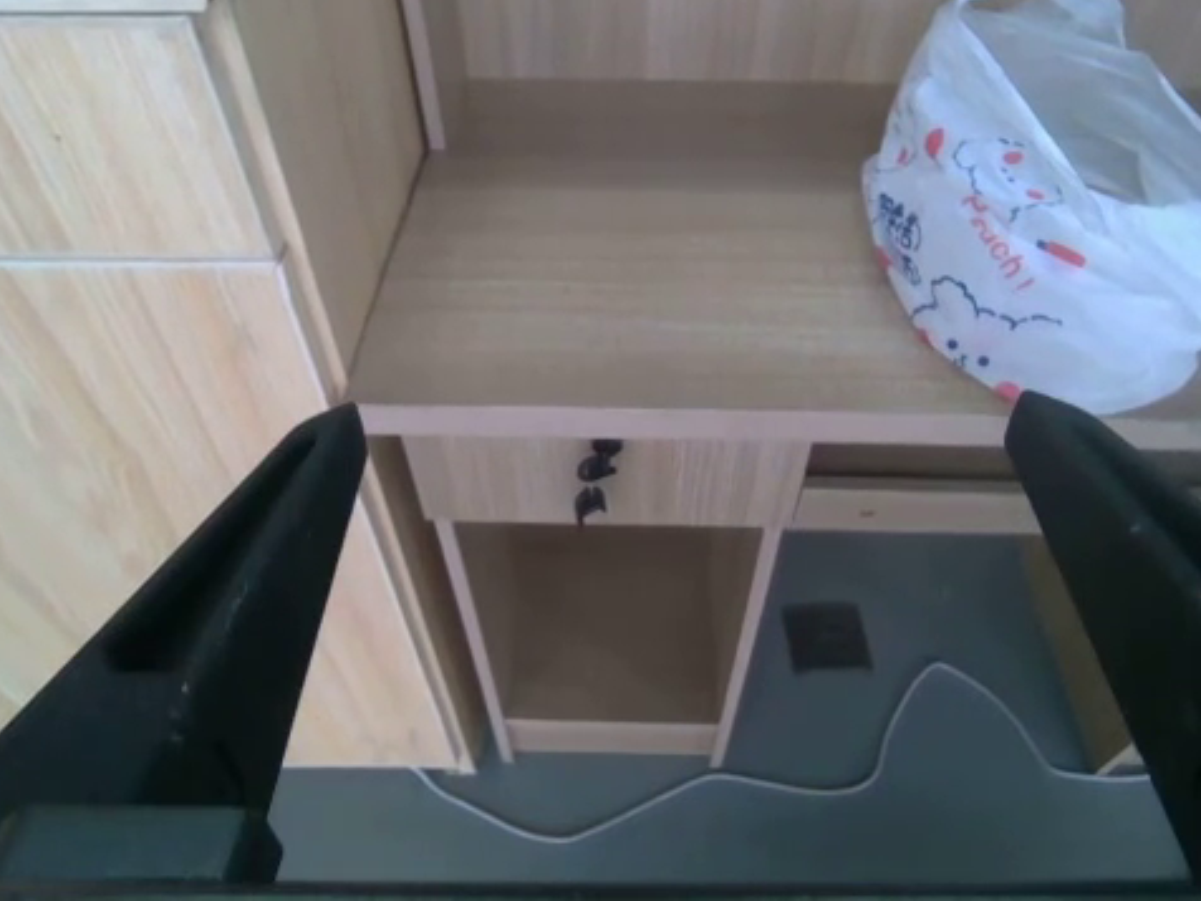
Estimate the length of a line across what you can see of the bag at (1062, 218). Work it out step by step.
Real size ≈ 27.6 cm
Edges: (920, 47), (1193, 375)
Size in pixels = √((1193 - 920)² + (375 - 47)²) = 427 px
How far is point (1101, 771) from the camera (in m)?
0.949
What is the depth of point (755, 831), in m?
0.922
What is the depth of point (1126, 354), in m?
0.461
